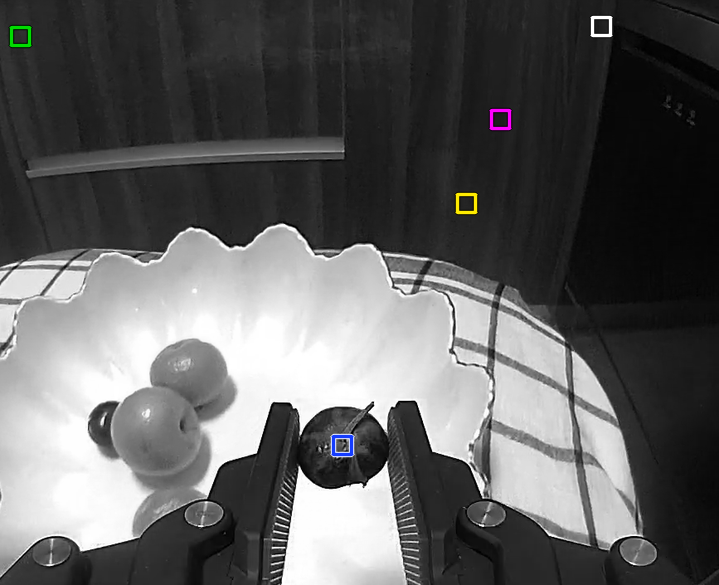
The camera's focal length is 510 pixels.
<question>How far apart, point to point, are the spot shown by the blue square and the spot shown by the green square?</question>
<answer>about 87.2cm</answer>
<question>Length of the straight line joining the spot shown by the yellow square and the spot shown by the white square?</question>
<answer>about 37.5cm</answer>
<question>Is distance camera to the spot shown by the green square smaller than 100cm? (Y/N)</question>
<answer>Y</answer>
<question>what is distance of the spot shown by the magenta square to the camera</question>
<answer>about 75.1cm</answer>
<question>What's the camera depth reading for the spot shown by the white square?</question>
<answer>about 62.9cm</answer>
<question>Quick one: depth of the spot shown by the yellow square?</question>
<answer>about 84.5cm</answer>
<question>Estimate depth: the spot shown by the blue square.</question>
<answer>about 11.7cm</answer>
